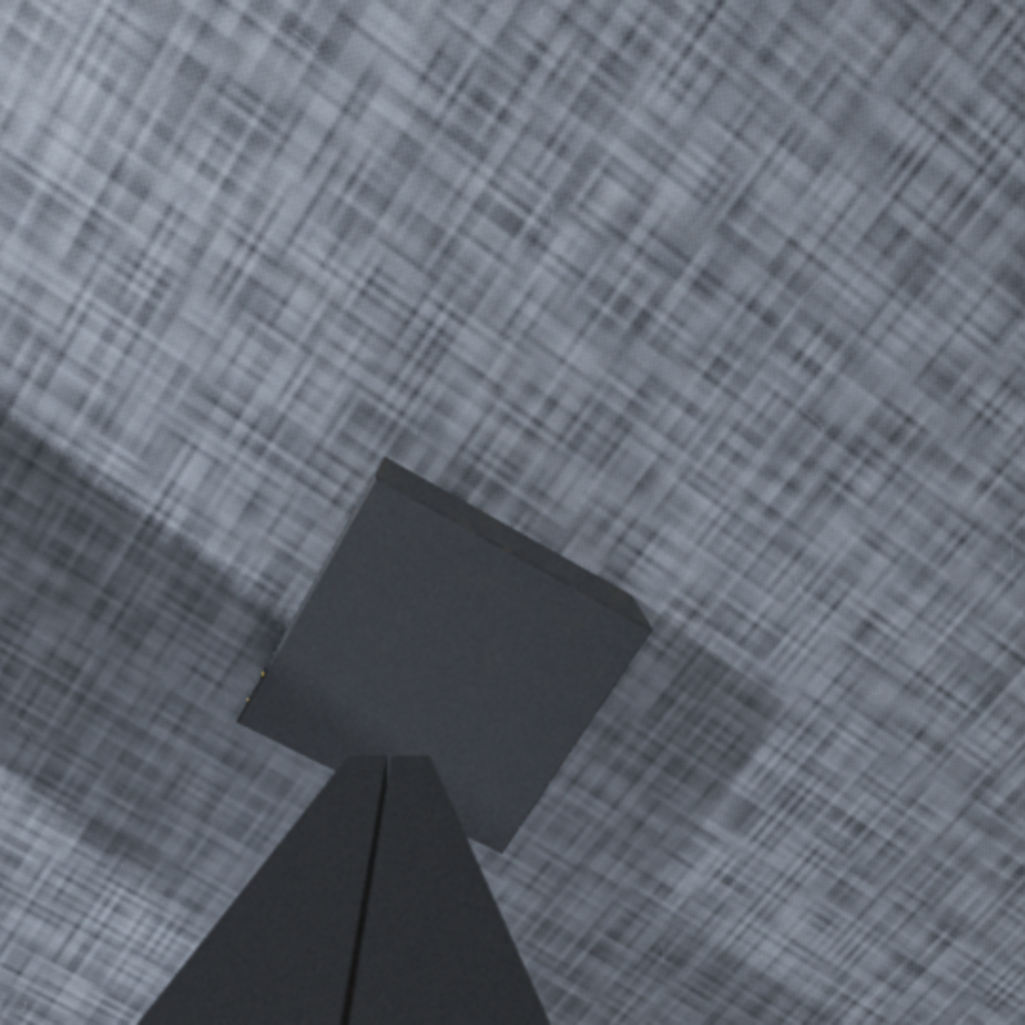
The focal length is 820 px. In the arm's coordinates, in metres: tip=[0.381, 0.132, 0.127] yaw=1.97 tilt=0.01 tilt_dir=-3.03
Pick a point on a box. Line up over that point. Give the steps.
Box: at (447, 652)
Going straight down, the gripper lands at: (413, 618)
Gap right in the image ≈ 0.009 m
Gap up in the image ≈ -0.009 m
Image right, in the arm's axes = (cos(yaw), sin(yaw)) = (cos(1.97), sin(1.97)) = (-0.389, 0.921)
Image up, in the arm's axes = (-sin(yaw), cos(yaw)) = (-0.921, -0.389)
Move = gap right × image right + gap up × image up = 0.009 × (-0.389, 0.921) + (-0.009) × (-0.921, -0.389) = (0.005, 0.012) m
New position = tip + move = (0.381, 0.132) + (0.005, 0.012) = (0.386, 0.144) m
Distance to move = √(0.005² + 0.012²) = 0.013 m
Lined up before the move (within 0.02 m)? 0.013 < 0.02, so yes
